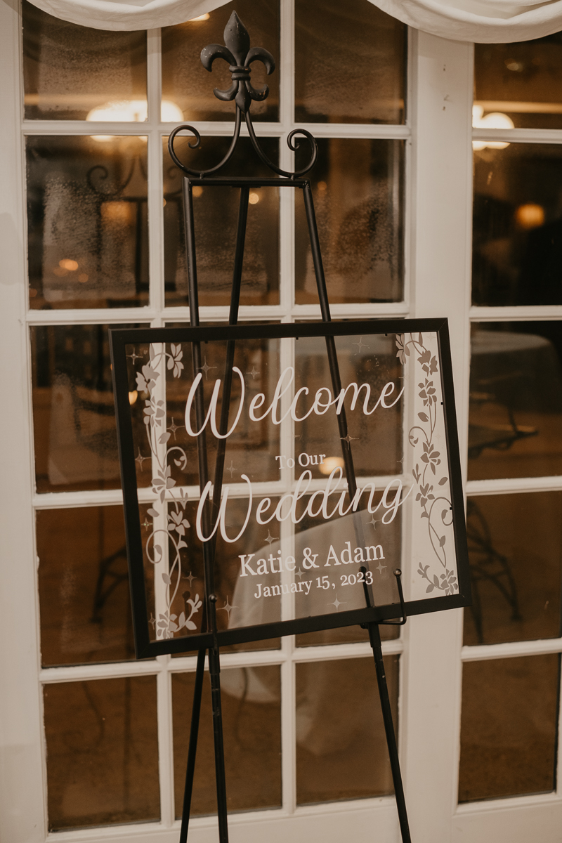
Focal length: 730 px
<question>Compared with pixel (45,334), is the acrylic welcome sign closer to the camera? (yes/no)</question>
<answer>yes</answer>
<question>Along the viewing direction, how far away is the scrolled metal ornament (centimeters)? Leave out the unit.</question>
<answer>112.3</answer>
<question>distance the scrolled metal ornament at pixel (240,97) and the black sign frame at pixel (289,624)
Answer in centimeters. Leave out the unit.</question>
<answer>80.7</answer>
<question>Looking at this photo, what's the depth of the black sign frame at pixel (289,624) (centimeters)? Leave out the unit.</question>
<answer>110.9</answer>
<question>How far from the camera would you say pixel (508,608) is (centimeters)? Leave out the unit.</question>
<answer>149.9</answer>
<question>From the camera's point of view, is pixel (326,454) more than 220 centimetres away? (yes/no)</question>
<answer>no</answer>
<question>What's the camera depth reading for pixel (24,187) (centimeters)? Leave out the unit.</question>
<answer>130.9</answer>
